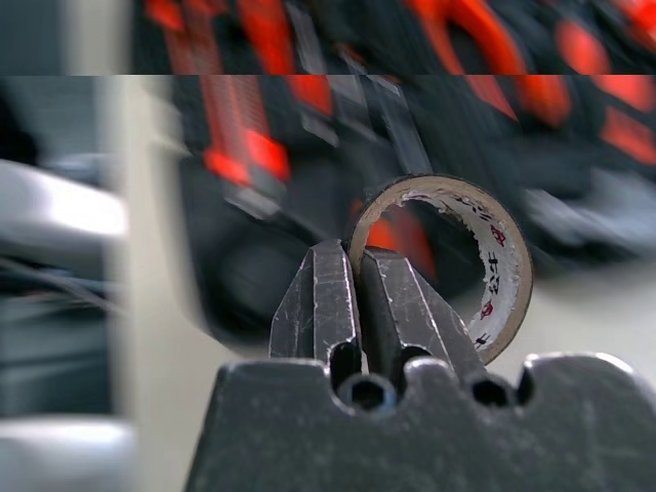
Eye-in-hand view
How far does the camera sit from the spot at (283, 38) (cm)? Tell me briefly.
From the lens, the spot at (283, 38) is about 21.3 cm away.
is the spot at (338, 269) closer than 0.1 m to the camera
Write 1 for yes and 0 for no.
1
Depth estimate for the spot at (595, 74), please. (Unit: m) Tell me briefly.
The depth of the spot at (595, 74) is 0.202 m.
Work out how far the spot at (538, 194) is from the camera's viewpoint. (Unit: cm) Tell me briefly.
Along the camera's viewing axis, the spot at (538, 194) is 18.5 cm out.
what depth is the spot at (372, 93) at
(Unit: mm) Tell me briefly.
Seen from the camera, the spot at (372, 93) lies at a depth of 204 mm.
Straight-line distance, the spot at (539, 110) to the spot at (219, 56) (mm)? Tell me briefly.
Measured point to point, the spot at (539, 110) and the spot at (219, 56) are 166 mm apart.
